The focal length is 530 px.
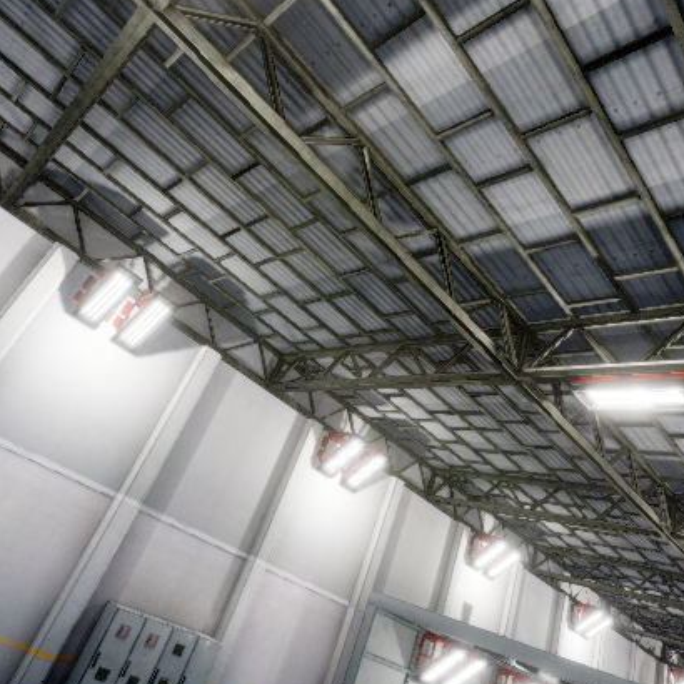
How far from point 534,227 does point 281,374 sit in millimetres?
8850

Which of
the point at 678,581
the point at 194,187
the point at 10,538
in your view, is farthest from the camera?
the point at 678,581

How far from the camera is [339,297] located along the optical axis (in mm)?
11459

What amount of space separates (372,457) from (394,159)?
33.9 ft

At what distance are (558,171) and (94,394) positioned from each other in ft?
33.7

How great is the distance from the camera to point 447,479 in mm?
18764

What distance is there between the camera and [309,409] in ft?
52.2

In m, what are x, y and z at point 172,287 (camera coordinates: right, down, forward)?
(-4.23, -1.40, 13.34)

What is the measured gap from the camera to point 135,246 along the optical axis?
1273 cm

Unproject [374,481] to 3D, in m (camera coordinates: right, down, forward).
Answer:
(1.05, 4.36, 17.34)

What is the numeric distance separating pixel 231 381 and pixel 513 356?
7683 mm

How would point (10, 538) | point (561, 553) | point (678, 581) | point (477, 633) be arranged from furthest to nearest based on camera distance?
point (561, 553), point (678, 581), point (477, 633), point (10, 538)

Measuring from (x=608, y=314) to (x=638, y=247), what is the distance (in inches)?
65.7

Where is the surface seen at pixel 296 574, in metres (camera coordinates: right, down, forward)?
(-1.24, 6.29, 15.06)

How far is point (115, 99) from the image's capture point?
336 inches

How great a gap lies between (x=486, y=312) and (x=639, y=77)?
513 centimetres

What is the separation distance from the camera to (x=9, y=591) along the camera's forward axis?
34.9 ft

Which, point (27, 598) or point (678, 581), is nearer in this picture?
point (27, 598)

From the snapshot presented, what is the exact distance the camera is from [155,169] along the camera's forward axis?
9.83 metres

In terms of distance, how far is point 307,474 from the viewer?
1560 cm

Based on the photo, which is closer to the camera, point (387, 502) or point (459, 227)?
point (459, 227)

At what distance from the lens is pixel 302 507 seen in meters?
15.4
